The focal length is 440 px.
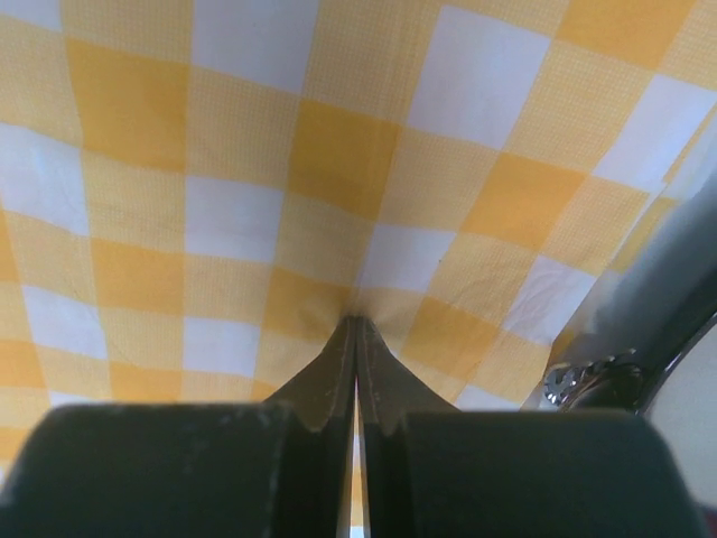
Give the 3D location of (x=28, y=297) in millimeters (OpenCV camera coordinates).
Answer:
(-104, 7, 136)

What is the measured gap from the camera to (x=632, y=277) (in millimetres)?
130

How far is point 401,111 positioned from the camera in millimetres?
105

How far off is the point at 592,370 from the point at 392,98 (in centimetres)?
11.4

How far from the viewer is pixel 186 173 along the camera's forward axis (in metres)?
0.11

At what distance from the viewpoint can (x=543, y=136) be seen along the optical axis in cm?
10.8

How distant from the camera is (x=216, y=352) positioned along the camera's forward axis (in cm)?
15.2

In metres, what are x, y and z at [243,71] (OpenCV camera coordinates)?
(-0.027, -0.047, 0.100)

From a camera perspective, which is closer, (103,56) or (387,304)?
(103,56)

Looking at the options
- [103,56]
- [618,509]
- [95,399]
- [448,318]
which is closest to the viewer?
[618,509]

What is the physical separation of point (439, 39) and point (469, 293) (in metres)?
0.07

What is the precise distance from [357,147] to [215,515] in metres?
0.10

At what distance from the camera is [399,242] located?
126 millimetres

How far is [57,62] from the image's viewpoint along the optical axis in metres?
0.10

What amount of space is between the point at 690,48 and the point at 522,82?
0.04m

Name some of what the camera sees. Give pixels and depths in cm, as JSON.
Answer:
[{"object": "cloth", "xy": [224, 224], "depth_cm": 12.3}]

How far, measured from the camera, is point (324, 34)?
9.5 cm

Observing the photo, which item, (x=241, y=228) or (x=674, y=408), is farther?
(x=674, y=408)
